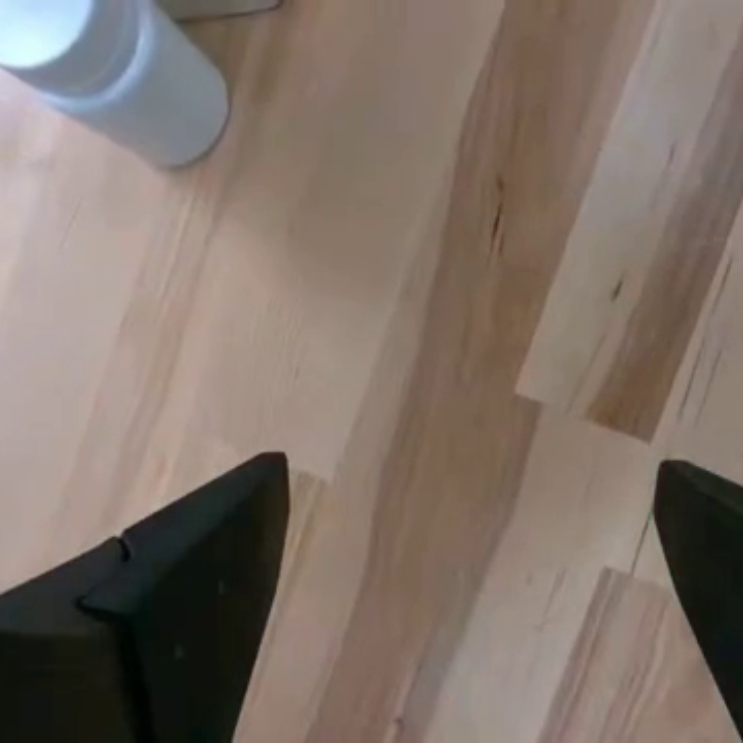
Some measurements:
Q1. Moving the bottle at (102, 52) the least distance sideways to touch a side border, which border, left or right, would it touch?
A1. left

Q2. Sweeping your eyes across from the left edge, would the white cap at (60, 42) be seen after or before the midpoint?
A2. before

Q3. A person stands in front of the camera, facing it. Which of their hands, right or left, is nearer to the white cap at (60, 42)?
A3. right

